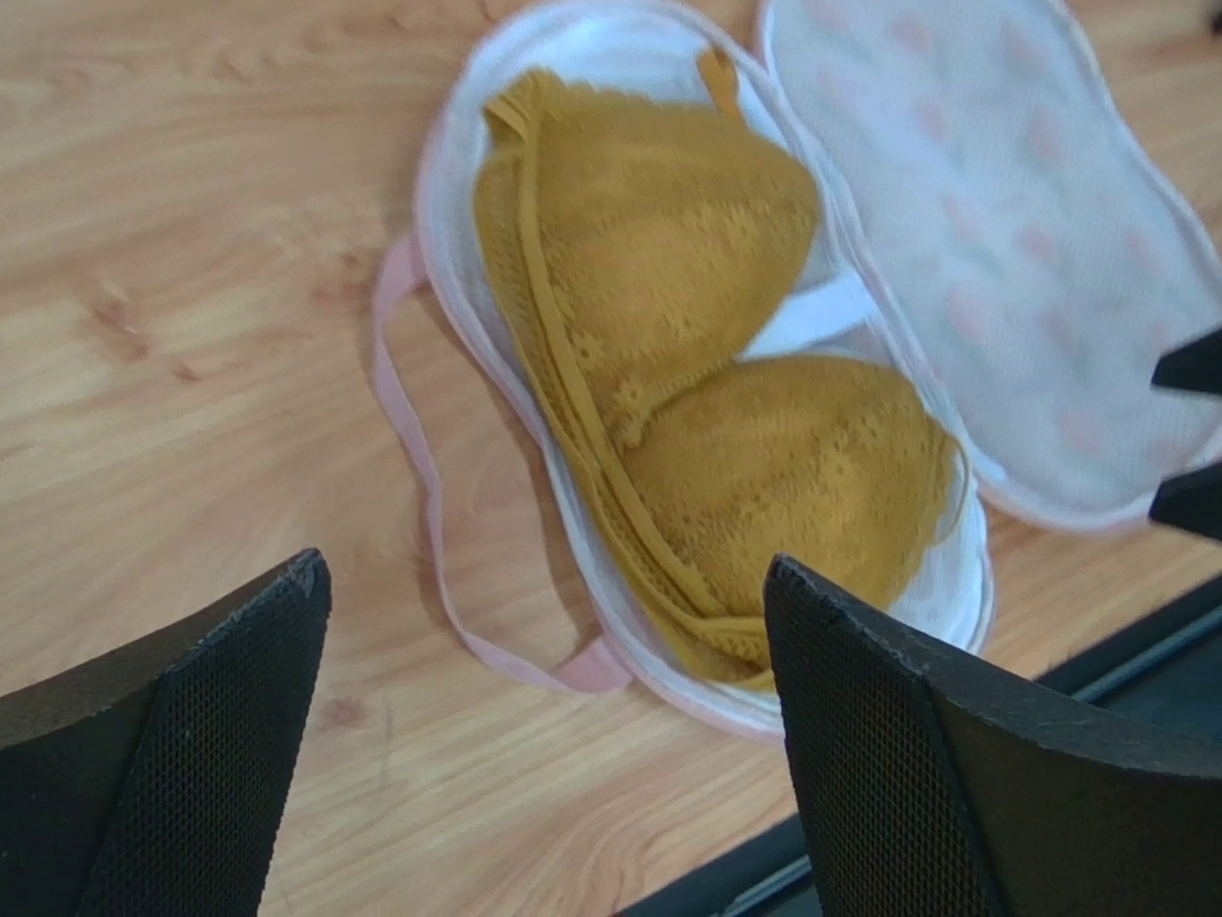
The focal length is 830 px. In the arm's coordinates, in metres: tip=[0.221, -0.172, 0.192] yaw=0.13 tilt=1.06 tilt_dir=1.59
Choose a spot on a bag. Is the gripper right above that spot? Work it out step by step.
Bag: at (929, 307)
Going straight down, the gripper lands at: (455, 594)
Offset right in the image ≈ 0.217 m
Offset up in the image ≈ 0.135 m
Image right, in the arm's axes = (cos(yaw), sin(yaw)) = (cos(0.13), sin(0.13)) = (0.992, 0.130)
Image up, in the arm's axes = (-sin(yaw), cos(yaw)) = (-0.130, 0.992)
Move = offset right × image right + offset up × image up = 0.217 × (0.992, 0.130) + 0.135 × (-0.130, 0.992) = (0.198, 0.162) m
New position = tip + move = (0.221, -0.172) + (0.198, 0.162) = (0.419, -0.010) m
Length of the move = √(0.198² + 0.162²) = 0.256 m
Lined up (within 0.02 m)? 0.256 ≥ 0.02, so no
